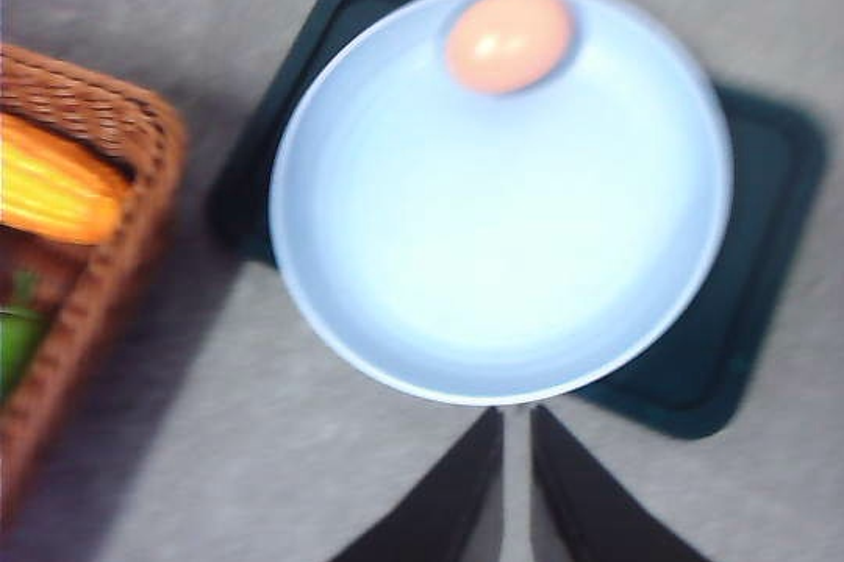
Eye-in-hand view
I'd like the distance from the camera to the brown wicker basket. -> approx. 282 mm
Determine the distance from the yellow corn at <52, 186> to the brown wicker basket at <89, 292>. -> approx. 63 mm
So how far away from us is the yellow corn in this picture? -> approx. 310 mm
